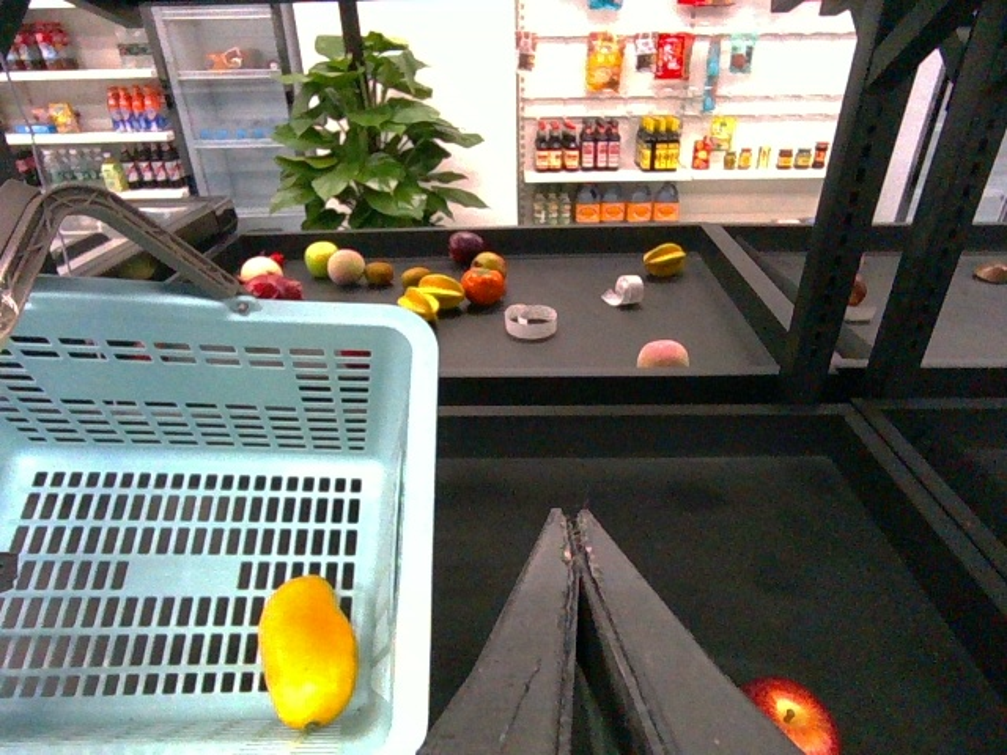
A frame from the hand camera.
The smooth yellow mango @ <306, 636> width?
~6.2 centimeters
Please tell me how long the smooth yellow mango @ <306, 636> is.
~10.4 centimeters
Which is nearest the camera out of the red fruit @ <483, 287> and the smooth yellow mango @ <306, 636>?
the smooth yellow mango
